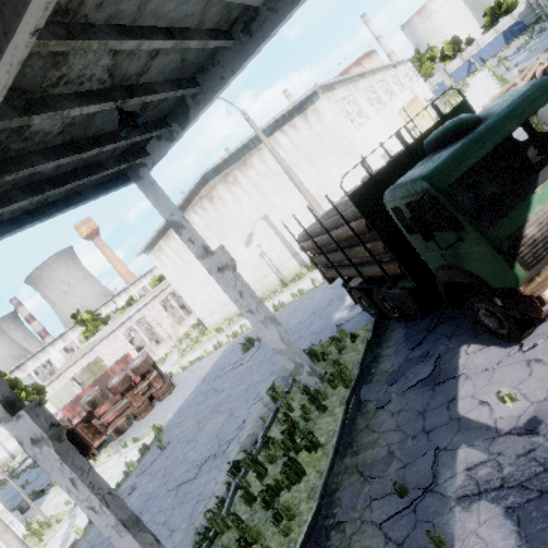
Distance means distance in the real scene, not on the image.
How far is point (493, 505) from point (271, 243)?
25.3 m

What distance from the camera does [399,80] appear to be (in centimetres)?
5354

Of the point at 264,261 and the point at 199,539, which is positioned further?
the point at 264,261

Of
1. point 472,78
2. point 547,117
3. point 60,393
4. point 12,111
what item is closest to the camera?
point 12,111

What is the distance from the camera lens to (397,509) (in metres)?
7.29

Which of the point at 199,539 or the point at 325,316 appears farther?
the point at 325,316

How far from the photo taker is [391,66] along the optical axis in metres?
53.9

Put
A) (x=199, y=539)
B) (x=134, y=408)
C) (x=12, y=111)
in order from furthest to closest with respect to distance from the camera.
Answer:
1. (x=134, y=408)
2. (x=199, y=539)
3. (x=12, y=111)

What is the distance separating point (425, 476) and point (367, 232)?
5.13 m

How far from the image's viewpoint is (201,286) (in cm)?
3415

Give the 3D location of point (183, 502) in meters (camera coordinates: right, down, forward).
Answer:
(-2.56, 6.43, 12.90)

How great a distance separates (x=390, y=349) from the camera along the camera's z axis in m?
12.7

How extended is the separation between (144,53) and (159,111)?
2.84m

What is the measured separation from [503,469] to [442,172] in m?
4.49

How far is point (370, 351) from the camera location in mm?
13420

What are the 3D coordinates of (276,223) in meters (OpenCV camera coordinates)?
(0.04, -3.04, 30.37)

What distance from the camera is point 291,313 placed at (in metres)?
23.9

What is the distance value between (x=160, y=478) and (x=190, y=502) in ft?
12.2

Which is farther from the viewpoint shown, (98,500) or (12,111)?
(98,500)

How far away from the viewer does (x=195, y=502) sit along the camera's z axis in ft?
40.7

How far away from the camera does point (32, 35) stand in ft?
15.1

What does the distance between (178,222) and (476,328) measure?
776 centimetres

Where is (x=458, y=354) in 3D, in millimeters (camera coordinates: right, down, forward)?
(3820, 1711, 10256)
